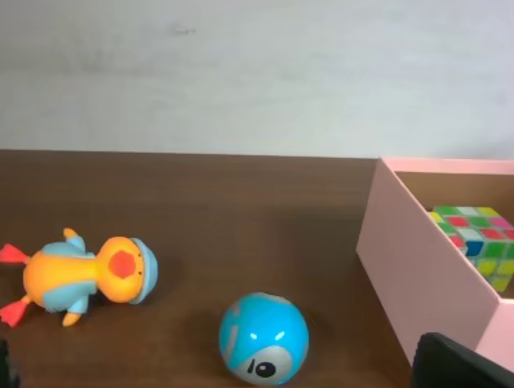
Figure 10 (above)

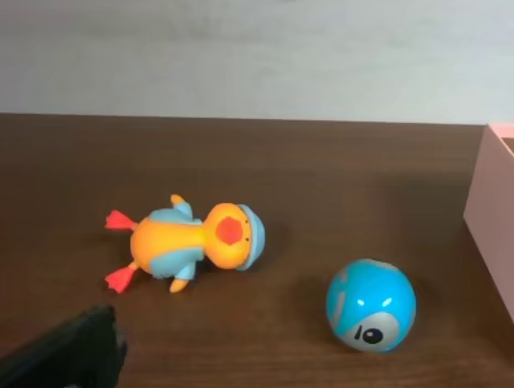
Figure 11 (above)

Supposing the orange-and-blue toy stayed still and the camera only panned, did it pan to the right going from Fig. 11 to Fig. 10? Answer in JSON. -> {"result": "yes"}
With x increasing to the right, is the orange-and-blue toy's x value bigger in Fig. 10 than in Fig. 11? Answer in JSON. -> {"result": "no"}
